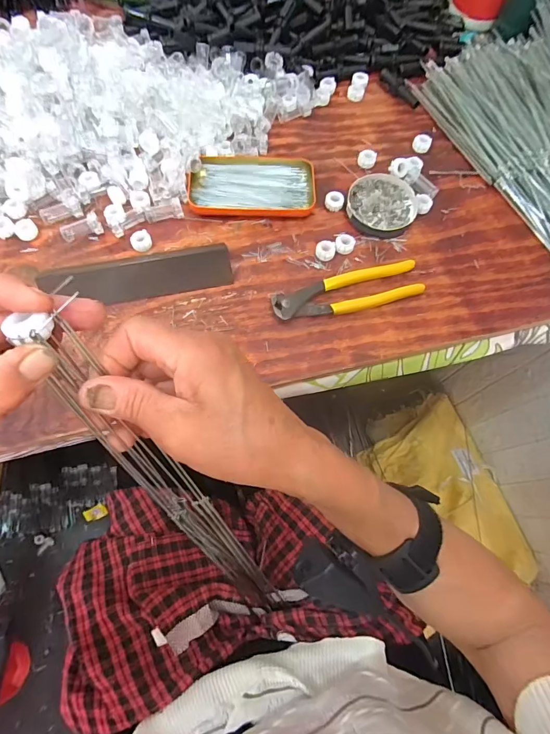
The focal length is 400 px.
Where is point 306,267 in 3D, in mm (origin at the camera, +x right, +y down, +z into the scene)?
(35, -111, 450)

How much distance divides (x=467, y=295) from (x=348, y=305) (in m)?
0.14

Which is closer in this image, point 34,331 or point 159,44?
point 34,331

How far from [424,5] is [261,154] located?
0.37 meters

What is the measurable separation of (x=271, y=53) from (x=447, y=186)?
10.98 inches

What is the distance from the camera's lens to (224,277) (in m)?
0.44

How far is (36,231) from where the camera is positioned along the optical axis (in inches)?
17.66

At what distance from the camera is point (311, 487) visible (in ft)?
0.71

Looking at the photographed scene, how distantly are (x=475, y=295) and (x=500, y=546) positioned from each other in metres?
0.71

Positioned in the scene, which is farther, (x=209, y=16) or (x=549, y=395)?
(x=549, y=395)

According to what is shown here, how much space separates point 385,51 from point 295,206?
291mm

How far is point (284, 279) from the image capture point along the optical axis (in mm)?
442

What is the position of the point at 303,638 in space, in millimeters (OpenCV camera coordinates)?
(31, 292, 432)

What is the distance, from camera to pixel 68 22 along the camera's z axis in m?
0.53

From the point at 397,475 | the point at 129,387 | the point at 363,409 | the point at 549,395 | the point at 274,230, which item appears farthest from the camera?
the point at 363,409

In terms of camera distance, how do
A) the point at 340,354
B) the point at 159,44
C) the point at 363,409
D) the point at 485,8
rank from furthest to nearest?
1. the point at 363,409
2. the point at 485,8
3. the point at 159,44
4. the point at 340,354

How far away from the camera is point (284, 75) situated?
51.9cm

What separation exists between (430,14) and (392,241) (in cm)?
40.9

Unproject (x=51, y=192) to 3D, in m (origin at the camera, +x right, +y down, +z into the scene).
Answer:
(-0.253, -0.197, 0.455)

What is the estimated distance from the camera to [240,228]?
0.47 metres

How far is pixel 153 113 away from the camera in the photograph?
46.4 cm

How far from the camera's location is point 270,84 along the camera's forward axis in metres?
0.51

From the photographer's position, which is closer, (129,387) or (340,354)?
(129,387)
